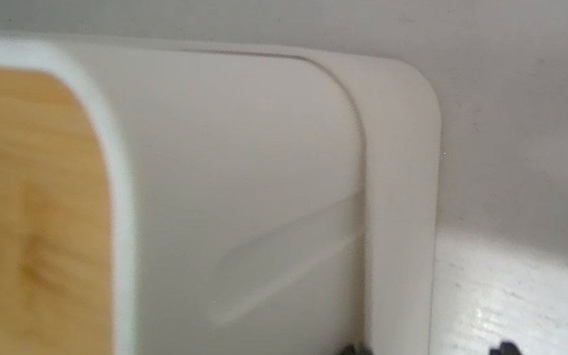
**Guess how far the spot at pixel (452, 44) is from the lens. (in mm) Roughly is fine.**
123

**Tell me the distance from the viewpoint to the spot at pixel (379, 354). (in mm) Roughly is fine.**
107

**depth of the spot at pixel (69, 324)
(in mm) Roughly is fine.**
77

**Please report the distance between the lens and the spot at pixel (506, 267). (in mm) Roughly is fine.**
128

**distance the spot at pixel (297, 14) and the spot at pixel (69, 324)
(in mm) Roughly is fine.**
105

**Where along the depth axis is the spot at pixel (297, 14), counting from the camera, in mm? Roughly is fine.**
150

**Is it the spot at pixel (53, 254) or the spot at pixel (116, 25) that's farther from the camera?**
spot at pixel (116, 25)

